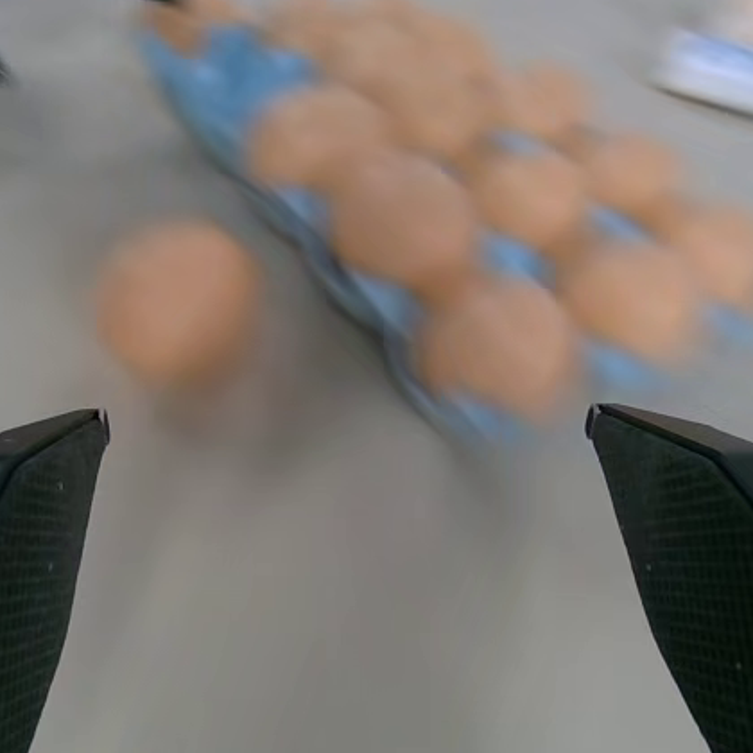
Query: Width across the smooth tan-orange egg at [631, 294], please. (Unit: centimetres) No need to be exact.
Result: 4 cm
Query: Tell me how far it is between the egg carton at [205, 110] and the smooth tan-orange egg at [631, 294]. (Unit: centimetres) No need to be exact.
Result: 18 cm
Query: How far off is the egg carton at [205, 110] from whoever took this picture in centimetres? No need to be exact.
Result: 28 cm
